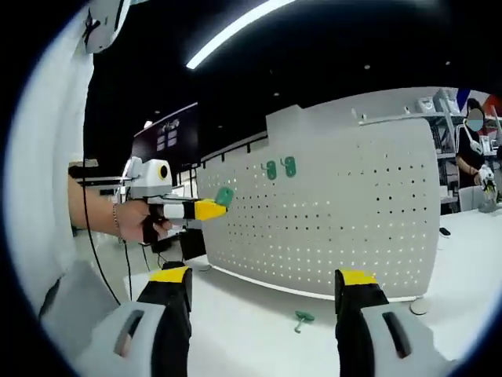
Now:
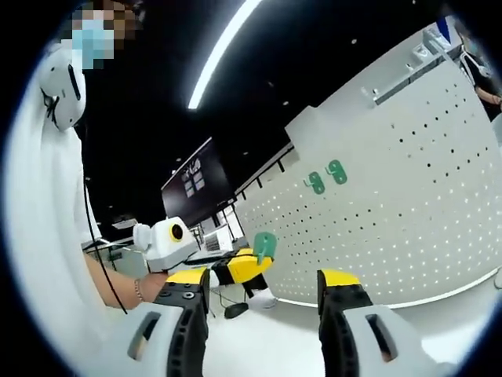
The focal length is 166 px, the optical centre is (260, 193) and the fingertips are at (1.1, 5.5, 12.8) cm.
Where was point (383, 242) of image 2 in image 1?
[320, 244]
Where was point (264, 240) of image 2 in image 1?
[225, 194]
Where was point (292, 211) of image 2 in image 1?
[245, 187]
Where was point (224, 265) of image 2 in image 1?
[192, 202]
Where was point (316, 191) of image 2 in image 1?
[269, 176]
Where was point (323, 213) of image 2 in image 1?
[269, 196]
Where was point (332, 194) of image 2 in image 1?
[281, 183]
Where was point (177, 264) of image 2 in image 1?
[155, 196]
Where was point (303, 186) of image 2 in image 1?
[260, 169]
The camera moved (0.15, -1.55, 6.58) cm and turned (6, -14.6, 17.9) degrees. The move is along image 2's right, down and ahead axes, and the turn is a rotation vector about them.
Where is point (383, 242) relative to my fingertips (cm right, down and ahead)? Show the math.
Match in image 1: (320, 244)
Lens distortion: too large to triangulate
Depth: about 22.2 cm
Right of the camera: about 21.5 cm
Down from the camera: about 8.6 cm
From the fingertips = (right, down, depth) - fingertips = (21.5, 8.6, 22.2) - (1.1, 5.5, 12.8) = (20.4, 3.1, 9.4) cm
Between the fingers? no
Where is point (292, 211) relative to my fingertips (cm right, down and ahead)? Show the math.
Match in image 1: (245, 187)
Lens distortion: small
Without the rotation = (245, 187) rotated by (-6, 14.6, -17.9) degrees = (289, 203)
Disparity in y = 203 - 211 = -8 px, too small to triangulate
Depth: about 37.7 cm
Right of the camera: about 7.4 cm
Down from the camera: about 4.3 cm
From the fingertips = (right, down, depth) - fingertips = (7.4, 4.3, 37.7) - (1.1, 5.5, 12.8) = (6.3, -1.2, 24.9) cm
Between the fingers? no
